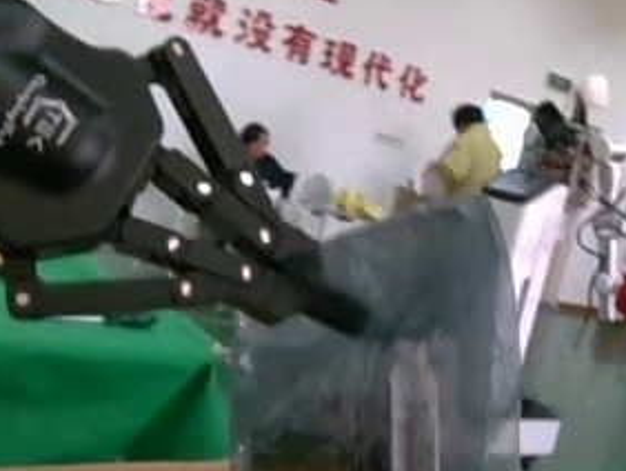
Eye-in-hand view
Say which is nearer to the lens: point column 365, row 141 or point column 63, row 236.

Going with point column 63, row 236.

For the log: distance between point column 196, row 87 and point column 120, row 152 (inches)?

The distance is about 1.5 inches.

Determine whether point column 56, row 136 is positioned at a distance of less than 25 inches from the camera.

yes

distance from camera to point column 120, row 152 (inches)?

12.3 inches.

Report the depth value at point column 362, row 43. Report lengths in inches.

Maybe 279.8 inches.

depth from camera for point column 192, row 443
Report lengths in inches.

About 59.2 inches from the camera.

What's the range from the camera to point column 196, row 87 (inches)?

I'd estimate 13.0 inches.

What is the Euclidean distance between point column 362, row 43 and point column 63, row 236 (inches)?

That's roughly 275.1 inches.

